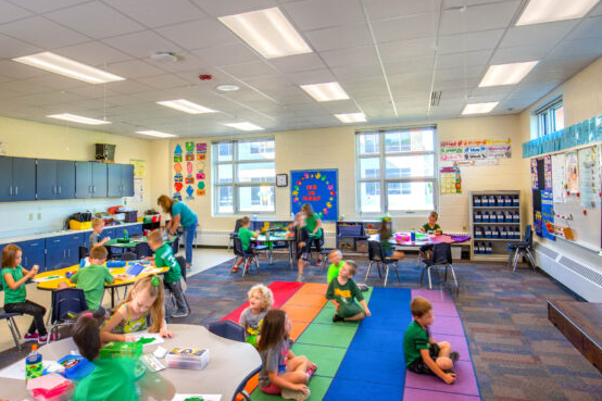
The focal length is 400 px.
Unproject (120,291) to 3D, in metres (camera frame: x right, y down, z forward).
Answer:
(-3.08, 1.55, 6.52)

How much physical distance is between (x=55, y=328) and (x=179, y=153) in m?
8.25

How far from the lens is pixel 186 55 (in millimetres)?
4752

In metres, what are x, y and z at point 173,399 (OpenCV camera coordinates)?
(-0.62, 0.96, 1.84)

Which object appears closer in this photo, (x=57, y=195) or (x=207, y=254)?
(x=57, y=195)

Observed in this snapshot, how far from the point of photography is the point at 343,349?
410cm

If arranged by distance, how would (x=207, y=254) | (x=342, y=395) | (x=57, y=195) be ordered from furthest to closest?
(x=207, y=254) → (x=57, y=195) → (x=342, y=395)

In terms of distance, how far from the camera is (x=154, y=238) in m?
5.02

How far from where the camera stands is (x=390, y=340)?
4.34m

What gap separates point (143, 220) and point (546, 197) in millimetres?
9266

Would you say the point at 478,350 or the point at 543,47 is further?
the point at 543,47

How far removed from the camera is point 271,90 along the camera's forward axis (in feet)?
21.4

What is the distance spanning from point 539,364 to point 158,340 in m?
3.41

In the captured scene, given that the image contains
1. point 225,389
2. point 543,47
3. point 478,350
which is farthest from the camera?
point 543,47

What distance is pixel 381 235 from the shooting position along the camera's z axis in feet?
23.3

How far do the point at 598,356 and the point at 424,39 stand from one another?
3515 millimetres

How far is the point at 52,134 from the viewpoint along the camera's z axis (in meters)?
8.74

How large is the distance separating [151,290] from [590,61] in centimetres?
618

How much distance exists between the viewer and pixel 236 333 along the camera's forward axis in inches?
107

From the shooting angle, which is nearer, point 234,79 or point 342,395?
point 342,395

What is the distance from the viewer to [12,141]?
782 cm

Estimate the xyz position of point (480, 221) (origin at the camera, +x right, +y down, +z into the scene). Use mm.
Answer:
(4027, 491, 9262)

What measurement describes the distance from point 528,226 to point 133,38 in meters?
7.75
